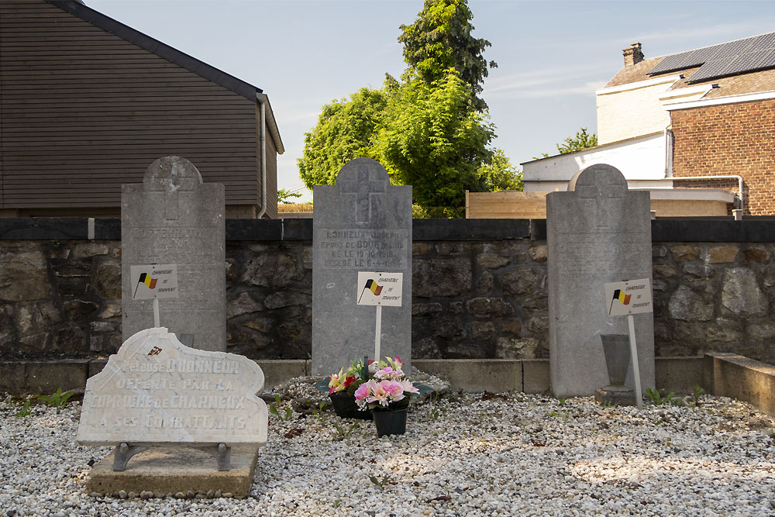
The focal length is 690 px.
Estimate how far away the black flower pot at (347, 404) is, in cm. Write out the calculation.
Opposite edges: (328, 394), (372, 418)
Actual span ≈ 36.5 cm
Span in the image = √((372 − 328)² + (418 − 394)²) = 50 px
Depth = focal length × actual span / span in the image = 690 × 36.5 / 50 = 503.7 cm
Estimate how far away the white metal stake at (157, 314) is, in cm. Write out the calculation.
Opposite edges: (155, 298), (157, 327)
Actual span ≈ 23.5 cm
Span in the image = √((157 − 155)² + (327 − 298)²) = 29 px
Depth = focal length × actual span / span in the image = 690 × 23.5 / 29 = 559.1 cm
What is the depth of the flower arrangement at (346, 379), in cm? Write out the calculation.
Opposite edges: (328, 391), (368, 370)
Actual span ≈ 32.9 cm
Span in the image = √((368 − 328)² + (391 − 370)²) = 45 px
Depth = focal length × actual span / span in the image = 690 × 32.9 / 45 = 504.5 cm
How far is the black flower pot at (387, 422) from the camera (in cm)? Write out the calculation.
Opposite edges: (373, 419), (406, 419)
Actual span ≈ 22.6 cm
Span in the image = 406 − 373 = 33 px
Depth = focal length × actual span / span in the image = 690 × 22.6 / 33 = 472.5 cm
